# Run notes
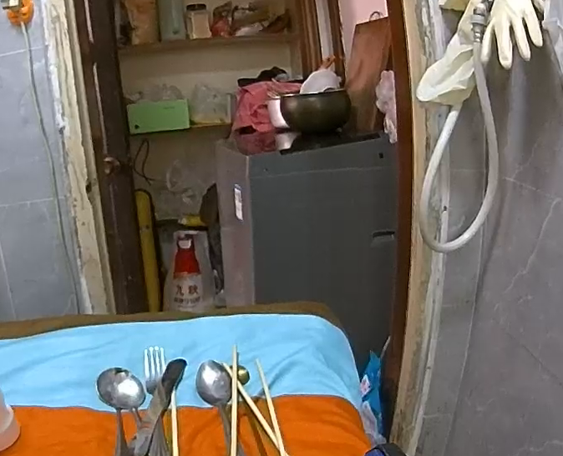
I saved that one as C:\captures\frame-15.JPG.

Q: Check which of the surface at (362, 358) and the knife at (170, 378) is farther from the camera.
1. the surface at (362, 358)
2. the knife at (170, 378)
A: 1.
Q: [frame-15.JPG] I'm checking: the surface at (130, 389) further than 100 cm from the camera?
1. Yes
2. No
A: 2.
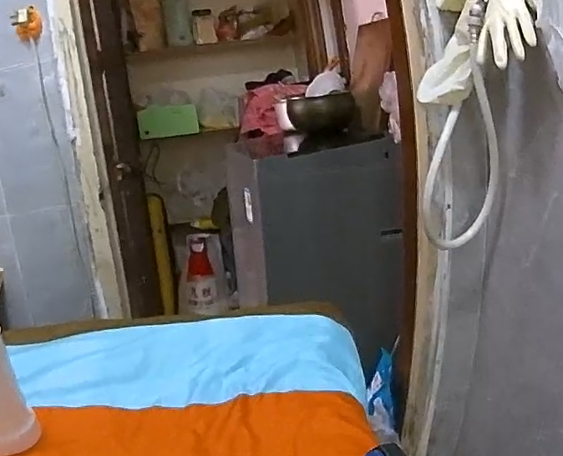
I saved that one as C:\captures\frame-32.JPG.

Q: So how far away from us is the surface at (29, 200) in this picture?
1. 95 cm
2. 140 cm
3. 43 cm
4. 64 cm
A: 1.
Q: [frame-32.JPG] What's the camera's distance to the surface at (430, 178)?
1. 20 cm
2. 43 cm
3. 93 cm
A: 3.
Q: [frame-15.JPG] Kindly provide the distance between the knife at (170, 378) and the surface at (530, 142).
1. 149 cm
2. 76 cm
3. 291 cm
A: 2.
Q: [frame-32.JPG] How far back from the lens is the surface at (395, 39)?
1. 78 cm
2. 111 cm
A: 2.
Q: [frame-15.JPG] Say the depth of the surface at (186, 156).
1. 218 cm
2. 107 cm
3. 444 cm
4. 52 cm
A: 1.
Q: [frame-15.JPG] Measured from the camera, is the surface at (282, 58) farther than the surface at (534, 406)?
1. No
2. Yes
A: 2.
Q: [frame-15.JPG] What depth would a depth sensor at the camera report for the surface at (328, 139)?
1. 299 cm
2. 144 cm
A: 2.
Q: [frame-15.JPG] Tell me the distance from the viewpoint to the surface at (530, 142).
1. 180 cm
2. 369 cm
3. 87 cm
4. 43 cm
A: 3.
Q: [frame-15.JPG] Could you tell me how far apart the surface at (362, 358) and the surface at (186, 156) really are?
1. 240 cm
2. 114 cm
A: 2.
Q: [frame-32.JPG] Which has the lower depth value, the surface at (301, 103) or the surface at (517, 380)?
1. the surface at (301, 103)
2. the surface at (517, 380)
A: 2.
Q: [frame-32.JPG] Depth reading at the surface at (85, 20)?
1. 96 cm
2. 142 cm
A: 1.
